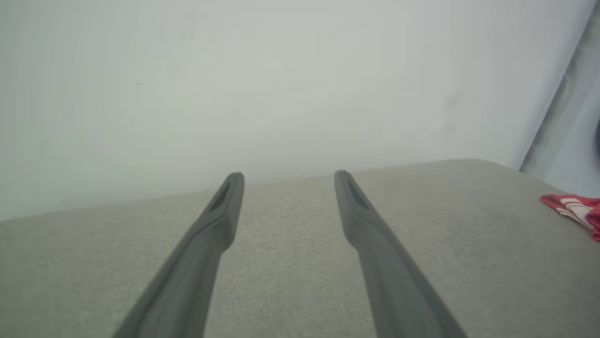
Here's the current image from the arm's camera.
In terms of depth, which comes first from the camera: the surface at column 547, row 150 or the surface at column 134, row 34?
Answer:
surface at column 134, row 34
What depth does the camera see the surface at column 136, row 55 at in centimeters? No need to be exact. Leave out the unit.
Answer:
42
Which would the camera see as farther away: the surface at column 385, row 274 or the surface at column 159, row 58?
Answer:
surface at column 159, row 58
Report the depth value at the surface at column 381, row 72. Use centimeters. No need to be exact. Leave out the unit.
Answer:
58
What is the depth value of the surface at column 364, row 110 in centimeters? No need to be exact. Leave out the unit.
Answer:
61
